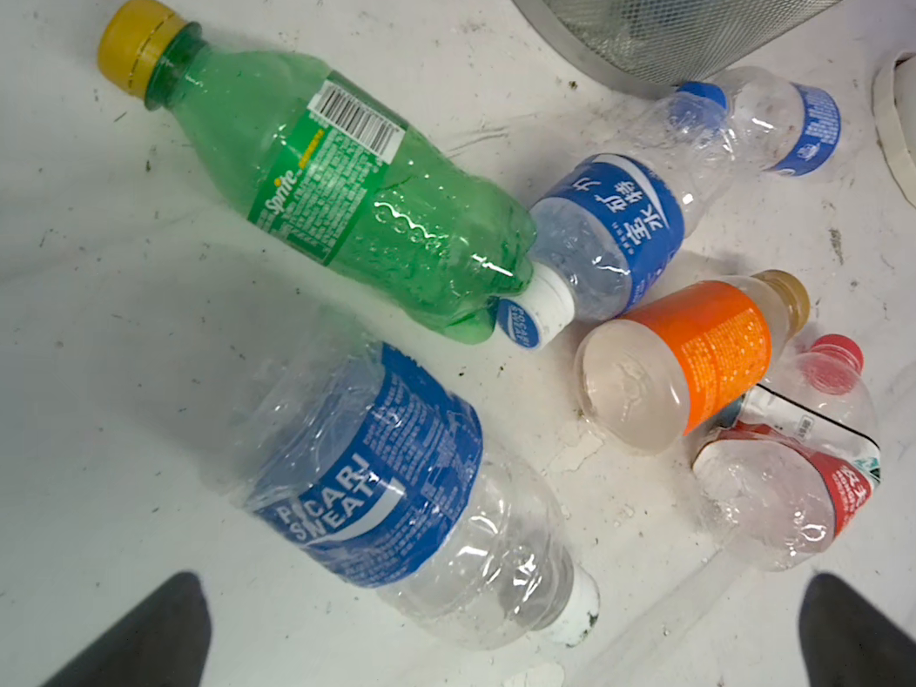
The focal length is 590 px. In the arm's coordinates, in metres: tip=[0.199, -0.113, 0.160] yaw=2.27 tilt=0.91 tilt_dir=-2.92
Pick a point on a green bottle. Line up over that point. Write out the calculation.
Green bottle: pixel (313, 158)
Where the gripper would land: (330, 553)
Error right in the image ≈ -0.020 m
Error up in the image ≈ 0.113 m
Image right, in the arm's axes = (cos(yaw), sin(yaw)) = (cos(2.27), sin(2.27)) = (-0.644, 0.765)
Image up, in the arm's axes = (-sin(yaw), cos(yaw)) = (-0.765, -0.644)
Move = error right * image right + error up * image up = -0.020 * (-0.644, 0.765) + 0.113 * (-0.765, -0.644) = (-0.074, -0.088) m
Target = tip + move = (0.199, -0.113) + (-0.074, -0.088) = (0.125, -0.201) m
Length of the move = sqrt((-0.074)^2 + (-0.088)^2) = 0.115 m
Lined up before the move (within 0.02 m)? 0.115 >= 0.02, so no
